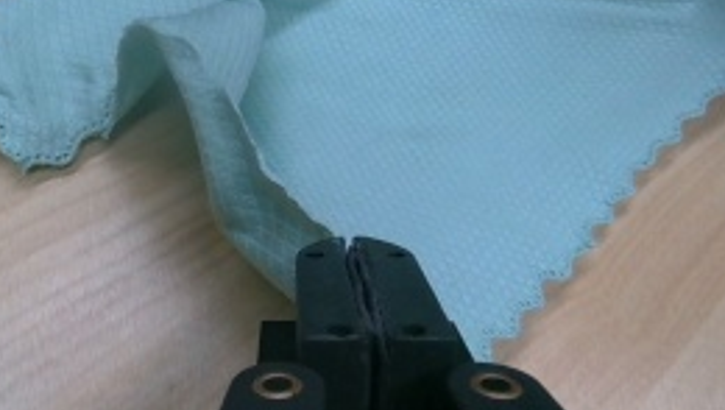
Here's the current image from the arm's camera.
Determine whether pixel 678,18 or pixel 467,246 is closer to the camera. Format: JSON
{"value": "pixel 467,246"}

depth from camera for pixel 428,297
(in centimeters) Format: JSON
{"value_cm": 8.9}

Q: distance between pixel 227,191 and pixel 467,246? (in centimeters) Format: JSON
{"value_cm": 6.5}

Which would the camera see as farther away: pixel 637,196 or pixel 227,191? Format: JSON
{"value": "pixel 637,196"}

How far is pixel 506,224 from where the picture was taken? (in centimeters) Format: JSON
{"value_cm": 16.9}

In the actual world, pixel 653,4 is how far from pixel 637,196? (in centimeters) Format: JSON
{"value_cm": 7.8}

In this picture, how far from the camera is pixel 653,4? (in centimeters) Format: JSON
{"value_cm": 22.7}

